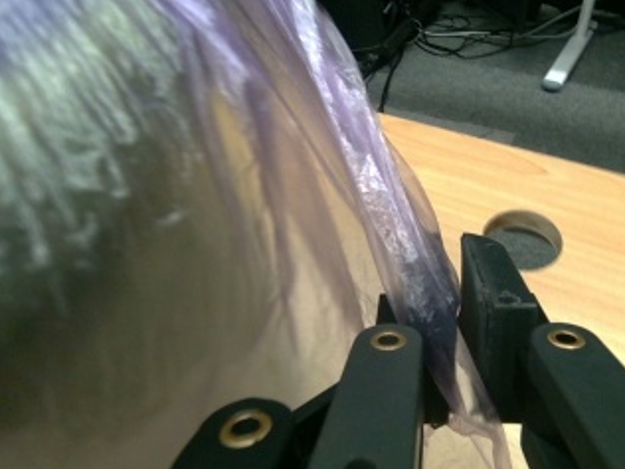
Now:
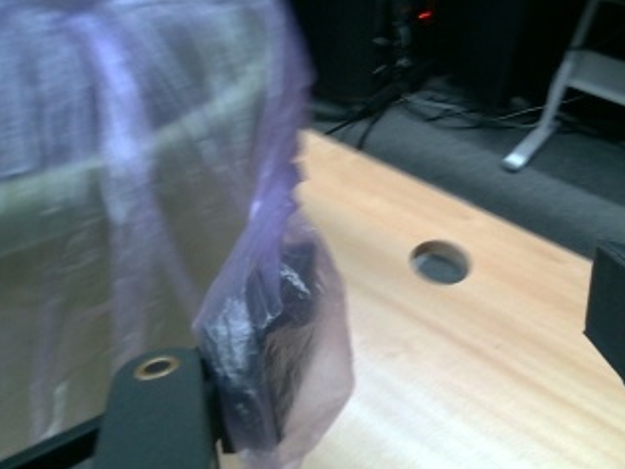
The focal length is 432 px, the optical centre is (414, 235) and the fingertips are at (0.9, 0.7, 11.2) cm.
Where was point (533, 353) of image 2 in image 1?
out of view
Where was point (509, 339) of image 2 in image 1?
out of view
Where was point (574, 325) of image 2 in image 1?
out of view
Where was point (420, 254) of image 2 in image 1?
[491, 230]
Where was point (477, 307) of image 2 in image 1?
[587, 294]
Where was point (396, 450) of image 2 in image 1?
out of view
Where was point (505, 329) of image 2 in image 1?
out of view
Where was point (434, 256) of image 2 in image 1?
[509, 229]
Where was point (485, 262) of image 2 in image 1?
[581, 228]
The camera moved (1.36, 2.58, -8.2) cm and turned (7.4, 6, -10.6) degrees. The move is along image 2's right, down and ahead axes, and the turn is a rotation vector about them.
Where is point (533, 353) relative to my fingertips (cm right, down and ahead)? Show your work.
Same point in image 1: out of view, so can't triangulate
Depth by eye: about 30.6 cm
Right of the camera = (x - centre x) * depth / focal length = (533 - 414) * 30.6 / 432 = 8.4 cm
Down from the camera = (y - centre y) * depth / focal length = (353 - 235) * 30.6 / 432 = 8.4 cm
Offset = (right, down, depth) - fingertips = (8.4, 8.4, 30.6) - (0.9, 0.7, 11.2) = (7.5, 7.7, 19.4) cm
Would closing now pinch that exact spot? no
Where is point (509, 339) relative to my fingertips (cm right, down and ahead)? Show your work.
Same point in image 1: out of view, so can't triangulate
Depth by eye: about 31.2 cm
Right of the camera = (x - centre x) * depth / focal length = (509 - 414) * 31.2 / 432 = 6.9 cm
Down from the camera = (y - centre y) * depth / focal length = (339 - 235) * 31.2 / 432 = 7.5 cm
Offset = (right, down, depth) - fingertips = (6.9, 7.5, 31.2) - (0.9, 0.7, 11.2) = (6.0, 6.8, 20.0) cm
Would closing now pinch that exact spot? no
